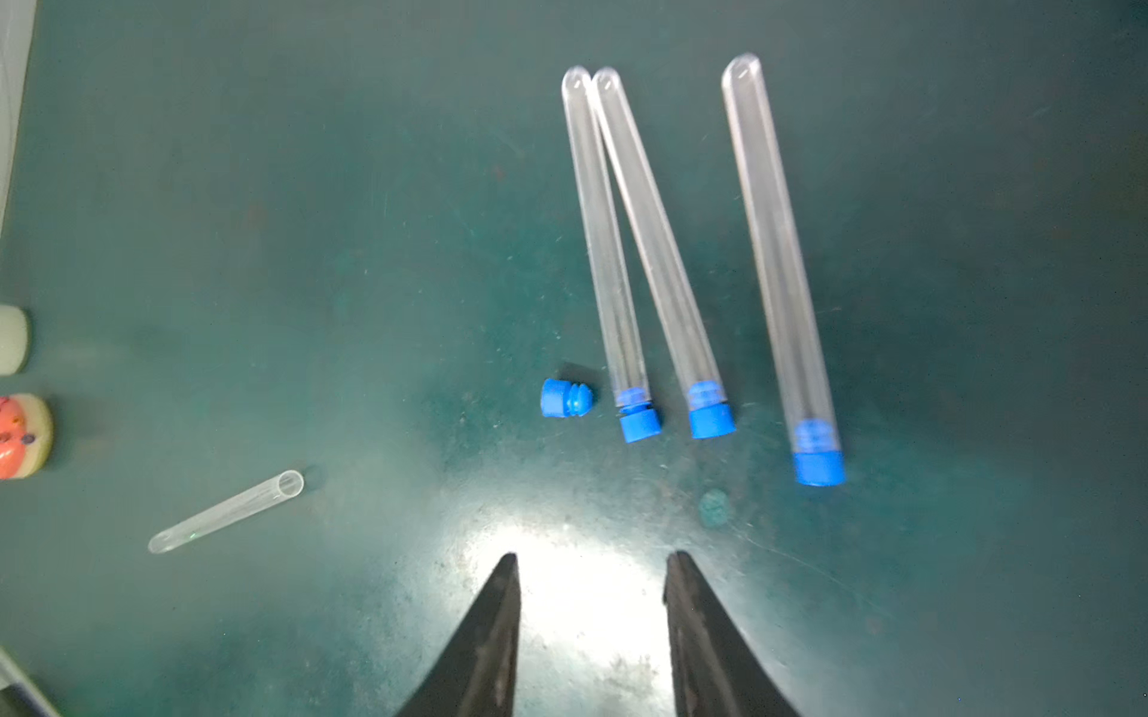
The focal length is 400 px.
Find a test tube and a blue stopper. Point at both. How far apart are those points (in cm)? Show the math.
Test tube: at (799, 362), depth ≈ 15.8 cm
Blue stopper: at (568, 399), depth ≈ 18.1 cm
Offset across the image ≈ 9.3 cm
Depth offset = 18.1 − 15.8 = 2.3 cm
Straight-line distance = √(offset across the image² + depth offset²) = √(9.3² + 2.3²) = 9.6 cm
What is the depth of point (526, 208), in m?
0.206
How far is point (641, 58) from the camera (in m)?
0.189
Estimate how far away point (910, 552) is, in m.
0.143
